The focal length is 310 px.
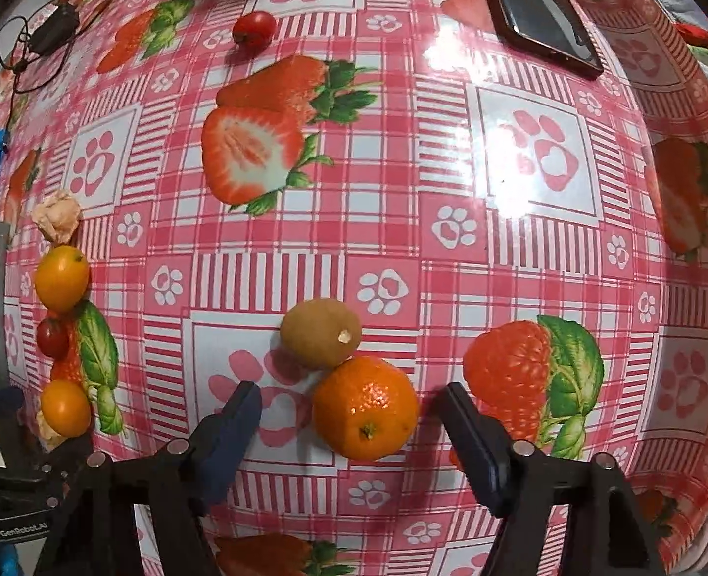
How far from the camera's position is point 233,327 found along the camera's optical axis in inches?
4.68

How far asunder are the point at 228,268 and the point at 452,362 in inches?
3.96

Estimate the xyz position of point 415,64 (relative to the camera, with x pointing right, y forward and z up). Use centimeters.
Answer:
(3.1, 12.0, 11.2)

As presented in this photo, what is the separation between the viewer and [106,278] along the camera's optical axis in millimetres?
122

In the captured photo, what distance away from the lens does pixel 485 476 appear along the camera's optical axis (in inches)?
2.52

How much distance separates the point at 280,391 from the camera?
0.118m

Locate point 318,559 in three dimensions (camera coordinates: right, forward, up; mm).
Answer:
(-19, 116, -147)

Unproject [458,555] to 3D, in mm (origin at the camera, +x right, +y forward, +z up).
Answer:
(61, 115, -150)

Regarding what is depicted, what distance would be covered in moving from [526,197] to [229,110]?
0.145m

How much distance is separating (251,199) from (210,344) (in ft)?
0.210

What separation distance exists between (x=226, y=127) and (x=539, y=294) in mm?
162

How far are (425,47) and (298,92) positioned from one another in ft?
0.236

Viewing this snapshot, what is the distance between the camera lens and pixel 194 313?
0.393 ft

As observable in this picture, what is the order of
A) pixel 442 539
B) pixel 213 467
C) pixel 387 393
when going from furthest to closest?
pixel 442 539 > pixel 387 393 > pixel 213 467

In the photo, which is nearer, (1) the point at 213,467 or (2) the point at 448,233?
(1) the point at 213,467

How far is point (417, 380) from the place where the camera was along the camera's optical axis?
4.63 inches

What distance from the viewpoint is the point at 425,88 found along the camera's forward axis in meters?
0.120

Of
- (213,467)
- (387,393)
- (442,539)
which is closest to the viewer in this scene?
(213,467)

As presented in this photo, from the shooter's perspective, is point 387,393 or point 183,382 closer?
point 387,393

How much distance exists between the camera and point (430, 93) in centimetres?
12.0

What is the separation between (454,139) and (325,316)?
0.313ft

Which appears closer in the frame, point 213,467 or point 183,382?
point 213,467

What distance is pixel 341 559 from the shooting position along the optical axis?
4.57 inches
